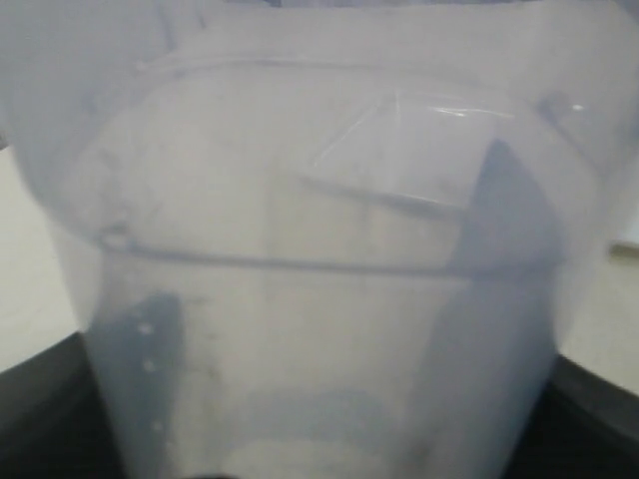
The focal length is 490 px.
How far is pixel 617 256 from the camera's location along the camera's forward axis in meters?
0.269

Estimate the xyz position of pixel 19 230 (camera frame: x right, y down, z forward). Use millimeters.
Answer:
(-204, 9, 340)

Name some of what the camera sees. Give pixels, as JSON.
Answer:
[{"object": "clear container", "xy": [319, 300]}]

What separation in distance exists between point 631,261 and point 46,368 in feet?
0.924

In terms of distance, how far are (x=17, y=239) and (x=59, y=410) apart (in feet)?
1.002

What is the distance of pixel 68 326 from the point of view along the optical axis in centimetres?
26.0

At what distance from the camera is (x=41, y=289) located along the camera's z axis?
0.287 meters

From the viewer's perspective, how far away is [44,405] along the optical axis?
0.070m

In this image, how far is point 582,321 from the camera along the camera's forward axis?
232 mm

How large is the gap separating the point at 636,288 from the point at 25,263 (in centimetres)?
34.7

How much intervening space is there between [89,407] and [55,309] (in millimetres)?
218

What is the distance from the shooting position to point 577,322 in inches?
9.15

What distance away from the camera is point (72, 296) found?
29.2 centimetres

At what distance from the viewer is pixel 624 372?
20.7 centimetres

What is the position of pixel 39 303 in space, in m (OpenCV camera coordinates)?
(-0.155, 0.048, 0.277)
